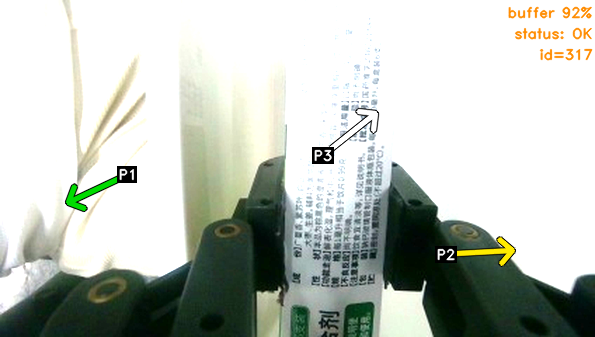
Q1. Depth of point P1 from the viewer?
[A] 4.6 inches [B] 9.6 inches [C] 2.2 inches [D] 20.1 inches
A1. [B]

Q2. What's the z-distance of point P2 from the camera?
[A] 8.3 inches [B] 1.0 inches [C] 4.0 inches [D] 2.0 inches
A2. [A]

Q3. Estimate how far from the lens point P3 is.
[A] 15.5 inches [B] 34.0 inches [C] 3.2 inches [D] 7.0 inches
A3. [C]

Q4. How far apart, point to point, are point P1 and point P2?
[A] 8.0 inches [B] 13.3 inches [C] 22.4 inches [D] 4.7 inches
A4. [B]

